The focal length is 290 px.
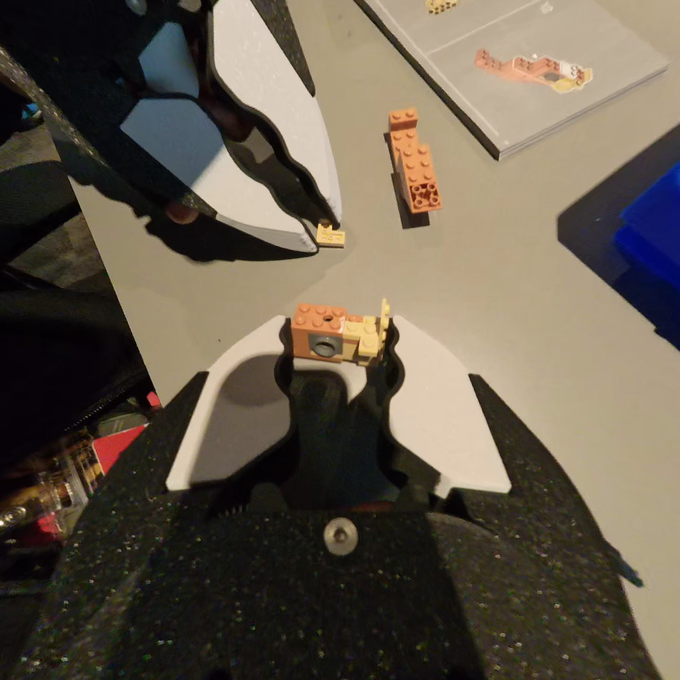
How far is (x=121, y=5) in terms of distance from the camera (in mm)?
89

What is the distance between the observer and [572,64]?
184 mm

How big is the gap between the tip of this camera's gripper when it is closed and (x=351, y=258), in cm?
4.5

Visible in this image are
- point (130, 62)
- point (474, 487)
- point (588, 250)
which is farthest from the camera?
point (588, 250)

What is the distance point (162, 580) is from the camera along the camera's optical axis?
4.4 centimetres

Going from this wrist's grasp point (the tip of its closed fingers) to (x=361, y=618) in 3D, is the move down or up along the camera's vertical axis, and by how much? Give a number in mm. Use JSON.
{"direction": "down", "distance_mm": 50}

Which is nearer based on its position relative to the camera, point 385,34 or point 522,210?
point 522,210

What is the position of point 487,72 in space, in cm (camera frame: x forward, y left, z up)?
(18.7, -9.6, 17.5)

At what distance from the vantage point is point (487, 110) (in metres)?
0.179

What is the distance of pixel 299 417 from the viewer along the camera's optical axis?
0.481 feet

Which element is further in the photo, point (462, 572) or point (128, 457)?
point (128, 457)

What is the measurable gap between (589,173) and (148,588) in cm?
25.6

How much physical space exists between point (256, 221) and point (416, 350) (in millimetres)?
96

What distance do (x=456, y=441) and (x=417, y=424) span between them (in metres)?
0.010

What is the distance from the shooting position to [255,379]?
3.50 inches

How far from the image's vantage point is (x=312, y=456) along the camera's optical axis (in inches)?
5.58

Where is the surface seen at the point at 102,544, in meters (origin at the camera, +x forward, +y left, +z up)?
(0.051, 0.043, -0.037)

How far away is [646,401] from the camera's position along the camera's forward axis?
5.39 inches

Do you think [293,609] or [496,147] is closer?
[293,609]

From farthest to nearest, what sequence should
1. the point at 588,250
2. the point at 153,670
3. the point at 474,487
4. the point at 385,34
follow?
the point at 385,34 > the point at 588,250 > the point at 474,487 > the point at 153,670

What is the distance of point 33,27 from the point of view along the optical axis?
0.083 metres

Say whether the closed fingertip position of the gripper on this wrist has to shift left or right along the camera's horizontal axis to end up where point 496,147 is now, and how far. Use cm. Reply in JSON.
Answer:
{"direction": "right", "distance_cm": 9.4}

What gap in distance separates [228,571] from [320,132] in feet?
0.523

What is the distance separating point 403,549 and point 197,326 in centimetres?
15.3

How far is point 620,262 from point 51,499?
33.5 centimetres

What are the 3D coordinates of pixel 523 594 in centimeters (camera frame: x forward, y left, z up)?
(4.4, -2.8, -3.9)

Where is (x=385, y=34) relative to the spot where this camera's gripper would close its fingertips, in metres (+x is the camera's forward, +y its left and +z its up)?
(0.063, -0.033, 0.212)
